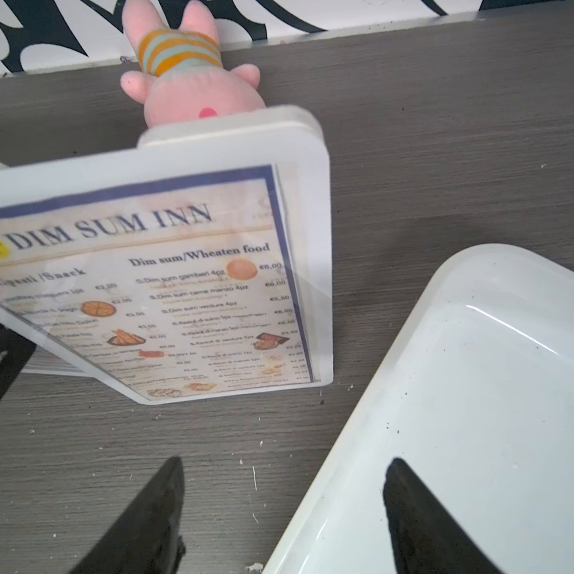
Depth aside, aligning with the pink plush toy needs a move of 9.4 cm left and 10.9 cm up.
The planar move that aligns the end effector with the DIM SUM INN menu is 6.3 cm left and 3.3 cm up.
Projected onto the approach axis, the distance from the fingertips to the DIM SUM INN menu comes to 6.2 cm.
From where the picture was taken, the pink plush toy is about 26.3 cm away.
